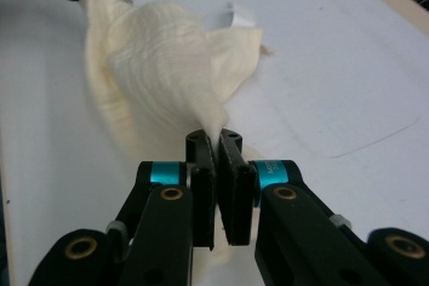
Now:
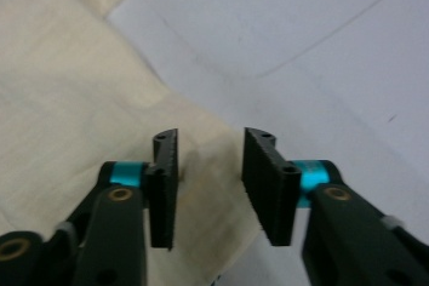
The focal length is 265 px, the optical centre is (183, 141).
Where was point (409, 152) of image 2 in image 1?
[408, 222]
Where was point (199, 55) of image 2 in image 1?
[295, 137]
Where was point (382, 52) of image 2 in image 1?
[399, 163]
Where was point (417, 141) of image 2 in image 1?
[413, 217]
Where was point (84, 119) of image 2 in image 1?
hidden
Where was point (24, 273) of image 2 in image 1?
on the gripper
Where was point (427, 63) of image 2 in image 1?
[422, 176]
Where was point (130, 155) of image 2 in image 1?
hidden
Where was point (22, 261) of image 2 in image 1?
on the gripper
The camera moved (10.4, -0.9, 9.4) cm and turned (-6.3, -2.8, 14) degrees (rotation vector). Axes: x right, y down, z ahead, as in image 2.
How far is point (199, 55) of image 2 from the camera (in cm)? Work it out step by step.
Same point in image 1: (295, 137)
Lens distortion: small
Without the rotation = (295, 137) rotated by (6.3, 2.8, -14) degrees = (304, 78)
Shift in x = 304 - 199 = 105 px
Pixels from centre = 304 - 183 = 121 px
Depth = (focal length × move right - pixels from centre × move ahead) / shift = (265 × 10.4 - 121 × 9.4) / 105 = (2756 - 1137.4) / 105 = 1618.6 / 105 = 15.4 cm
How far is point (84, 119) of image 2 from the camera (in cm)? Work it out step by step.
Same point in image 1: hidden, so can't triangulate
Estimated depth ≈ 12.8 cm
